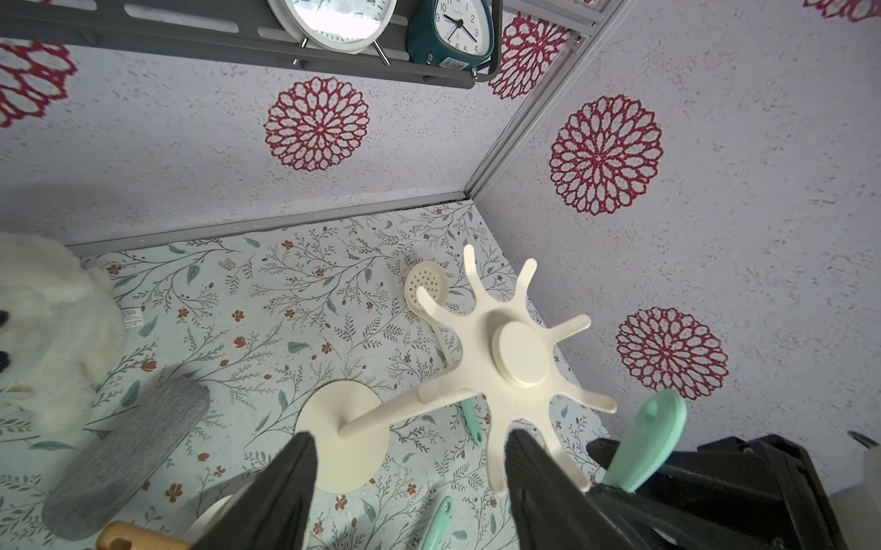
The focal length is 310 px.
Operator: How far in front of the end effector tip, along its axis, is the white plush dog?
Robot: roughly 178 mm
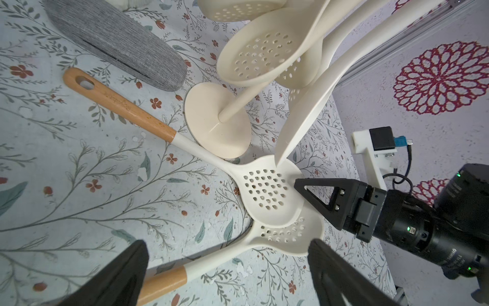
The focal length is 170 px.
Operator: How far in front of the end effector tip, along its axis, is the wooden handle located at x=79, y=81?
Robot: roughly 124 mm
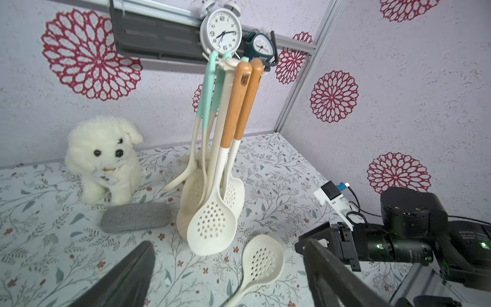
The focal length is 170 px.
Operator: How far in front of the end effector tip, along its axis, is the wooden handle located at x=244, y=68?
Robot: roughly 181 mm
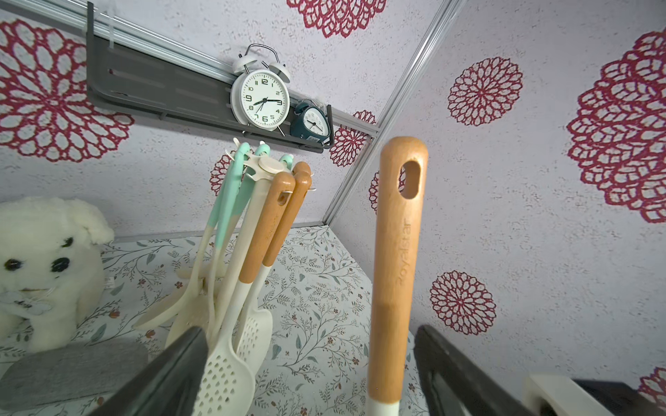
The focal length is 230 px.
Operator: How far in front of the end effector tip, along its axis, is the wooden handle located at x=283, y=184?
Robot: roughly 137 mm
